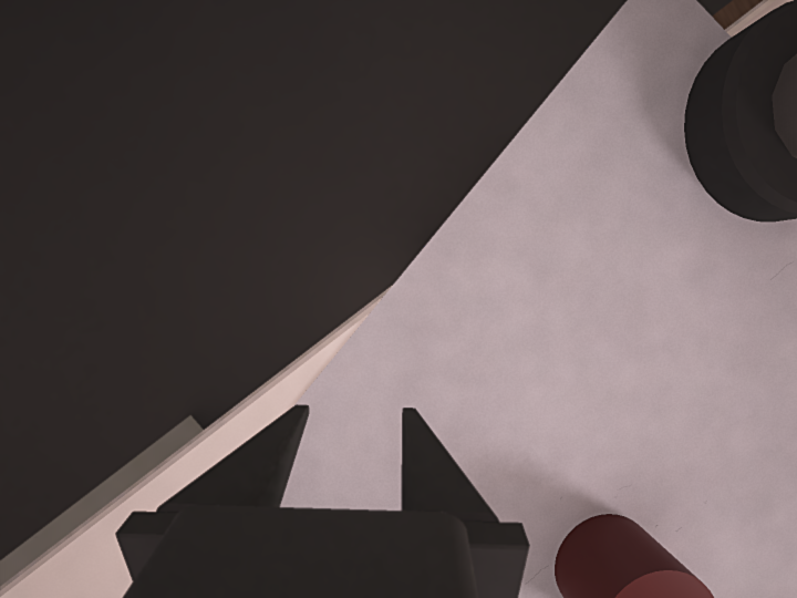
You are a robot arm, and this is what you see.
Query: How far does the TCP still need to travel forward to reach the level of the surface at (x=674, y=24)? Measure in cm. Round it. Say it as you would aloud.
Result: Nine centimetres
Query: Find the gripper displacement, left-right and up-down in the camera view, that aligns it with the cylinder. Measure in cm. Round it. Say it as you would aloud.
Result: Right: eleven centimetres; down: seven centimetres
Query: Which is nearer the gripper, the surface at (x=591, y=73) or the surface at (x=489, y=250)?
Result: The surface at (x=489, y=250)
